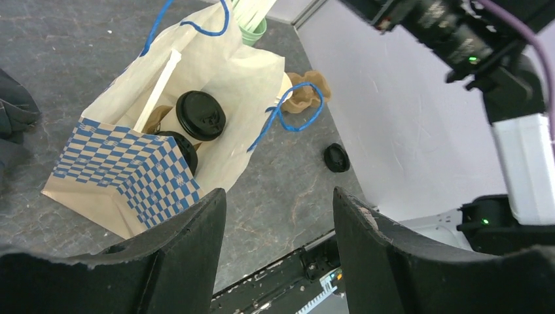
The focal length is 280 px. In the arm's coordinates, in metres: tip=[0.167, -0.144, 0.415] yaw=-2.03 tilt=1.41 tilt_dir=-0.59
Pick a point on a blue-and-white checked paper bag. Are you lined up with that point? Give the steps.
Blue-and-white checked paper bag: pixel (122, 180)
Going straight down, the gripper lands at: (115, 267)
Offset right in the image ≈ -0.040 m (measured in the arm's xy plane; from this camera angle, the point appears right of the landing spot)
Offset up in the image ≈ 0.088 m
Image right, in the arm's axes = (cos(yaw), sin(yaw)) = (cos(-2.03), sin(-2.03)) = (-0.443, -0.896)
Image up, in the arm's axes = (-sin(yaw), cos(yaw)) = (0.896, -0.443)
Move = offset right × image right + offset up × image up = -0.040 × (-0.443, -0.896) + 0.088 × (0.896, -0.443) = (0.097, -0.003) m
New position = tip + move = (0.167, -0.144) + (0.097, -0.003) = (0.264, -0.147) m
Length of the move = √(0.097² + (-0.003)²) = 0.097 m
Lined up (within 0.02 m)? 0.097 ≥ 0.02, so no
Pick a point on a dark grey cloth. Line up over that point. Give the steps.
Dark grey cloth: pixel (19, 114)
Going straight down, the gripper lands at: (115, 267)
Offset right in the image ≈ -0.166 m
Offset up in the image ≈ 0.164 m
Image right, in the arm's axes = (cos(yaw), sin(yaw)) = (cos(-2.03), sin(-2.03)) = (-0.443, -0.896)
Image up, in the arm's axes = (-sin(yaw), cos(yaw)) = (0.896, -0.443)
Move = offset right × image right + offset up × image up = -0.166 × (-0.443, -0.896) + 0.164 × (0.896, -0.443) = (0.220, 0.076) m
New position = tip + move = (0.167, -0.144) + (0.220, 0.076) = (0.387, -0.068) m
Length of the move = √(0.220² + 0.076²) = 0.233 m
Lined up before the move (within 0.02 m)? 0.233 ≥ 0.02, so no
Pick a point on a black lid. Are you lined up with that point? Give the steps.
Black lid: pixel (201, 116)
Going straight down, the gripper lands at: (115, 267)
Offset right in the image ≈ 0.047 m
Offset up in the image ≈ 0.223 m
Image right, in the arm's axes = (cos(yaw), sin(yaw)) = (cos(-2.03), sin(-2.03)) = (-0.443, -0.896)
Image up, in the arm's axes = (-sin(yaw), cos(yaw)) = (0.896, -0.443)
Move = offset right × image right + offset up × image up = 0.047 × (-0.443, -0.896) + 0.223 × (0.896, -0.443) = (0.179, -0.141) m
New position = tip + move = (0.167, -0.144) + (0.179, -0.141) = (0.346, -0.285) m
Length of the move = √(0.179² + (-0.141)²) = 0.228 m
Lined up (within 0.02 m)? 0.228 ≥ 0.02, so no
